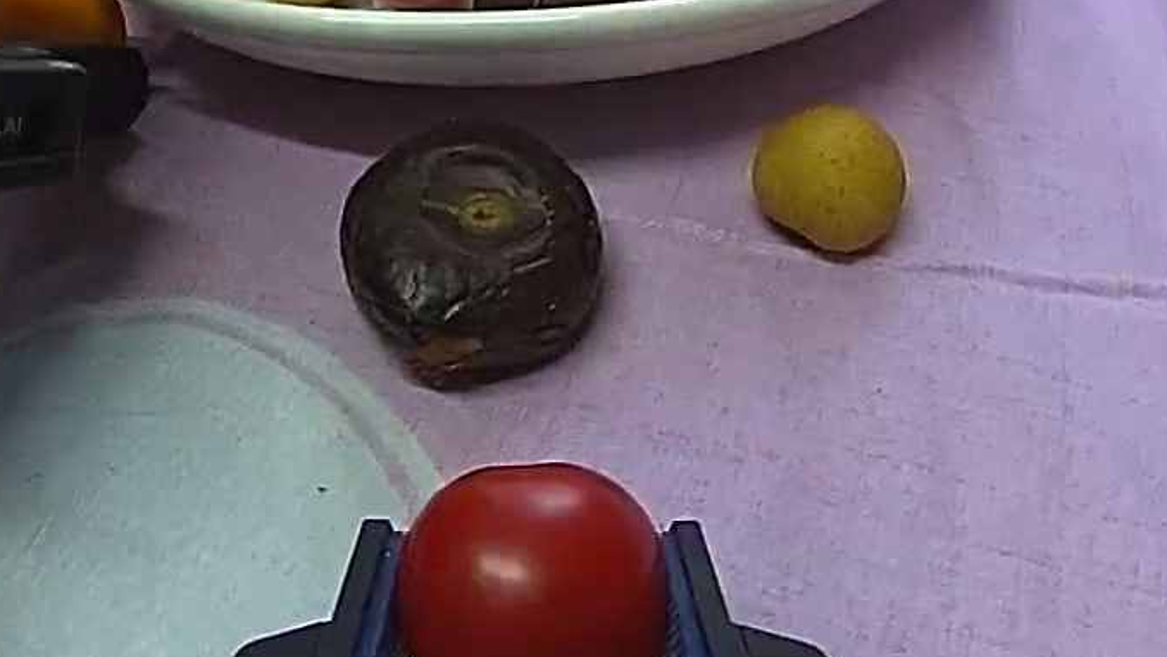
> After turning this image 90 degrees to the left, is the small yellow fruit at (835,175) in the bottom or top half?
Top
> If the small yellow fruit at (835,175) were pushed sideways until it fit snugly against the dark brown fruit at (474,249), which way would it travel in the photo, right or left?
Left
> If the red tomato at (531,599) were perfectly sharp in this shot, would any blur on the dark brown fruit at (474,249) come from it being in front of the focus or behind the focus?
Behind the focus
